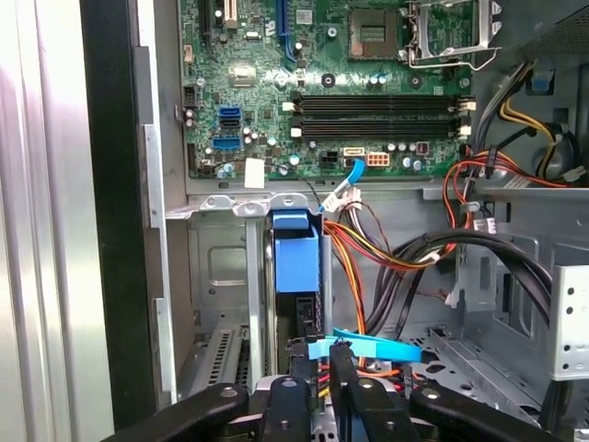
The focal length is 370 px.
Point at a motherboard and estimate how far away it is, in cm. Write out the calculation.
Location: (304, 87)
Edges: (183, 89), (469, 89)
Span in pixels = 469 - 183 = 286 px
True span: about 25.0 cm
Depth = focal length * true span / span in pixels = 370 * 25.0 / 286 = 32.3 cm
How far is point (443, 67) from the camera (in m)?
0.318
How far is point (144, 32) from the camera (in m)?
0.155
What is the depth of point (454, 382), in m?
0.269
